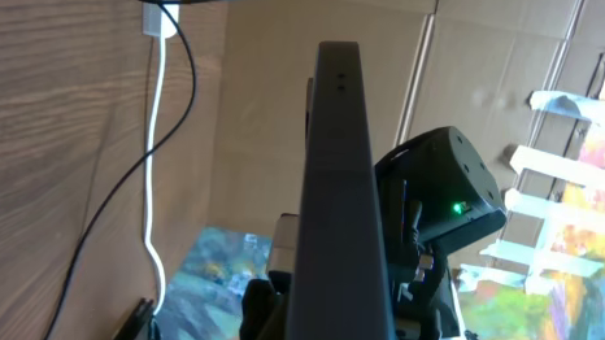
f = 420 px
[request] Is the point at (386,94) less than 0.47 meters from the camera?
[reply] No.
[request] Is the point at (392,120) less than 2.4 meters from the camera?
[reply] Yes.
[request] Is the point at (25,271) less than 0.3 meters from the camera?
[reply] No.
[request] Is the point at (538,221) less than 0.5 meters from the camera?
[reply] No.
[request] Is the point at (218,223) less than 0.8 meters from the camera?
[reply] No.
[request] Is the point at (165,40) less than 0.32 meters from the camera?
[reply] No.
